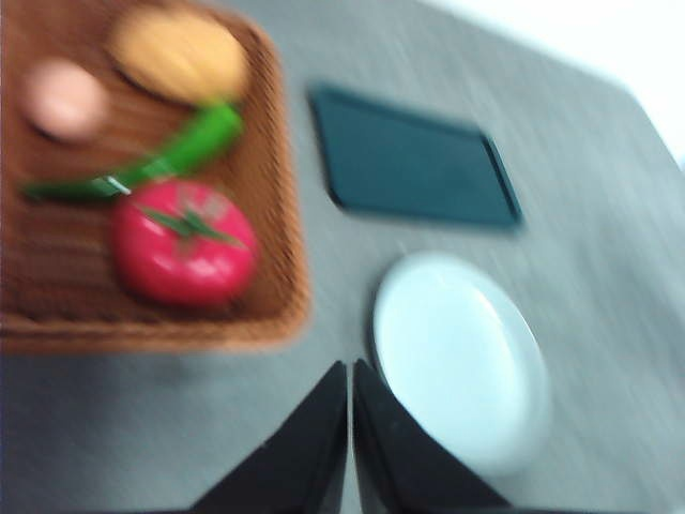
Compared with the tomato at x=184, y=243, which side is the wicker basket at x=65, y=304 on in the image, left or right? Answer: left
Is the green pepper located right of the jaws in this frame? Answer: Nope.
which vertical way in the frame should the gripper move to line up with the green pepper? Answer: up
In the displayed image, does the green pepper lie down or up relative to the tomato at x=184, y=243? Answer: up
